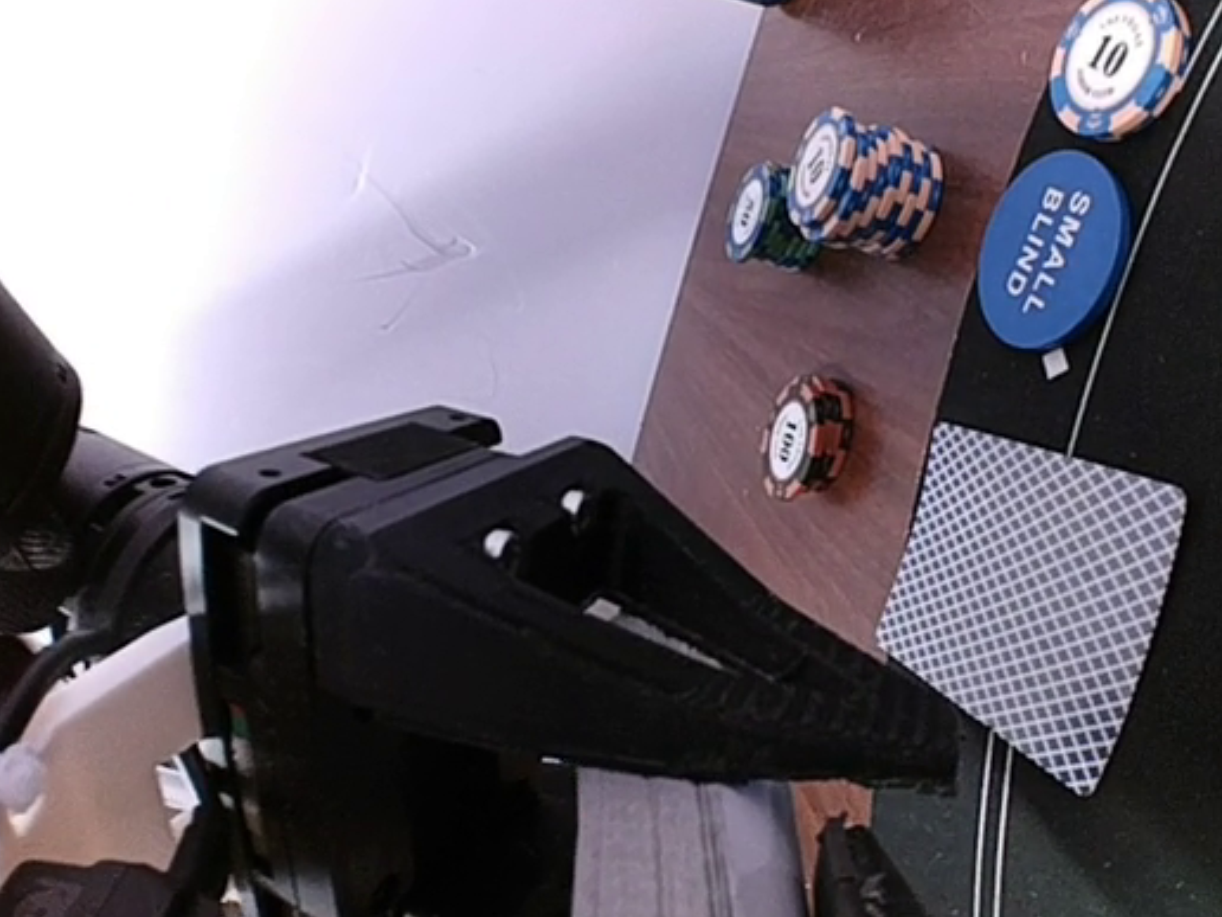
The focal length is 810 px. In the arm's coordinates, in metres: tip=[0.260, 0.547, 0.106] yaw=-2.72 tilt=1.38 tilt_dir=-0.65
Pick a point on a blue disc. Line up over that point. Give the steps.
Blue disc: at (1057, 247)
Where the gripper would land: (1152, 833)
Offset right in the image ≈ 0.024 m (as if seen from straight overhead; perspective puts the point's pixel left of the landing spot)
Offset up in the image ≈ 0.122 m
Image right, in the arm's axes = (cos(yaw), sin(yaw)) = (cos(-2.72), sin(-2.72)) = (-0.912, -0.409)
Image up, in the arm's axes = (-sin(yaw), cos(yaw)) = (0.409, -0.912)
Move = offset right * image right + offset up * image up = 0.024 * (-0.912, -0.409) + 0.122 * (0.409, -0.912) = (0.028, -0.121) m
New position = tip + move = (0.260, 0.547) + (0.028, -0.121) = (0.288, 0.426) m
Distance to move = sqrt(0.028^2 + (-0.121)^2) = 0.124 m
Lined up already (within 0.02 m)? 0.124 >= 0.02, so no
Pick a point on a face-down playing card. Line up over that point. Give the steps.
Face-down playing card: at (1024, 605)
Where the gripper would land: (1152, 833)
Offset right in the image ≈ -0.020 m
Offset up in the image ≈ 0.055 m
Image right, in the arm's axes = (cos(yaw), sin(yaw)) = (cos(-2.72), sin(-2.72)) = (-0.912, -0.409)
Image up, in the arm's axes = (-sin(yaw), cos(yaw)) = (0.409, -0.912)
Move = offset right * image right + offset up * image up = -0.020 * (-0.912, -0.409) + 0.055 * (0.409, -0.912) = (0.041, -0.042) m
New position = tip + move = (0.260, 0.547) + (0.041, -0.042) = (0.301, 0.505) m
Distance to move = sqrt(0.041^2 + (-0.042)^2) = 0.059 m
Lined up already (within 0.02 m)? 0.059 >= 0.02, so no
